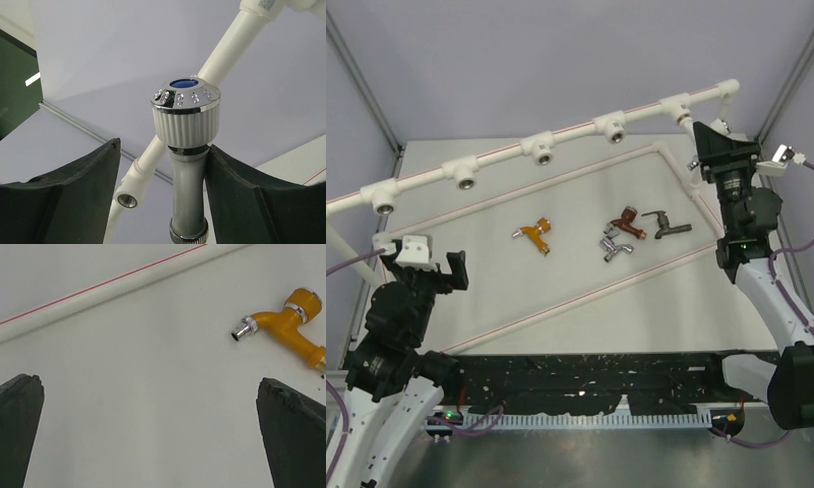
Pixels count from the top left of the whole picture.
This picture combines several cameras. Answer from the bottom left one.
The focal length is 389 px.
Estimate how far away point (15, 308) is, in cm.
50.1
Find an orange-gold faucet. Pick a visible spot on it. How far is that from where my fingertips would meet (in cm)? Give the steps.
Where the fingertips would meet: pixel (148, 386), depth ≈ 14.9 cm
Orange-gold faucet: pixel (290, 325), depth ≈ 43.9 cm
Ahead = object depth - fingertip depth = 43.9 - 14.9 = 29.0 cm
Right of the fingertips ≈ 15.4 cm
Down from the fingertips ≈ -3.4 cm
Straight-line distance = √(ahead² + right² + down²) = √(29.0² + 15.4² + (-3.4)²) = 33.0 cm
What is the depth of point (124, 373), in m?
0.440
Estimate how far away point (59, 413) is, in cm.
41.7
